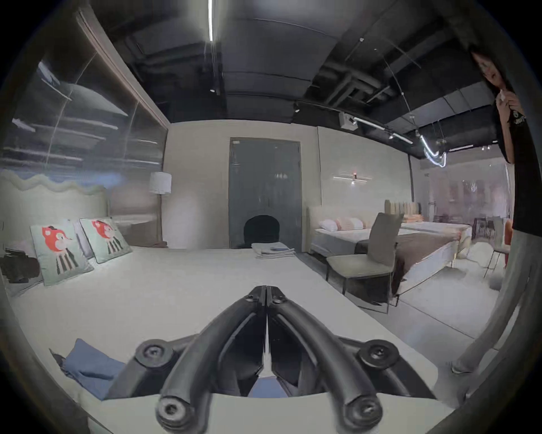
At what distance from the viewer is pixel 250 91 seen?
81.46 inches

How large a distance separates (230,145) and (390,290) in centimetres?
332.9

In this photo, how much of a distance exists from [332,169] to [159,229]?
381.1cm

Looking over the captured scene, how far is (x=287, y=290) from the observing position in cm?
66.0

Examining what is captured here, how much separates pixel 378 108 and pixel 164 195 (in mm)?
5410

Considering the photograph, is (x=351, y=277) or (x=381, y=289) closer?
(x=351, y=277)

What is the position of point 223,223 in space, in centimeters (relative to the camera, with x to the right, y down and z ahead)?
(-89.7, 11.4, 295.4)

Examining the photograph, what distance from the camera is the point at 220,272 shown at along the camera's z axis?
0.856m

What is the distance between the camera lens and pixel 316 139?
3.242 metres

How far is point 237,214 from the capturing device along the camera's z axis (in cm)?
300.7

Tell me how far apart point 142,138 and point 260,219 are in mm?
2366

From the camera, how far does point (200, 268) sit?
88.5cm

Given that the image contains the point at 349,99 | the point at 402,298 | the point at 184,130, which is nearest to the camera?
the point at 402,298

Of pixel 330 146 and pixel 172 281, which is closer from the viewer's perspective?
pixel 172 281

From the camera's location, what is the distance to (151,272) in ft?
2.401

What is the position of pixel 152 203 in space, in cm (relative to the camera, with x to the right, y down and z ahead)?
(-211.2, -25.0, 234.3)

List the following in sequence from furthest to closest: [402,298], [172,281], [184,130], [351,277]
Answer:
[184,130] → [402,298] → [351,277] → [172,281]

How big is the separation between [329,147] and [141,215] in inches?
155.63

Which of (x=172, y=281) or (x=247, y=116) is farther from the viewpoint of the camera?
(x=247, y=116)

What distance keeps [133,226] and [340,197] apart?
3938mm

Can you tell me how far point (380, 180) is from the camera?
358.6cm

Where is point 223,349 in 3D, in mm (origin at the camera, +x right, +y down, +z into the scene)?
(-20, 55, 51)

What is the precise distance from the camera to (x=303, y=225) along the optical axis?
3.268 metres
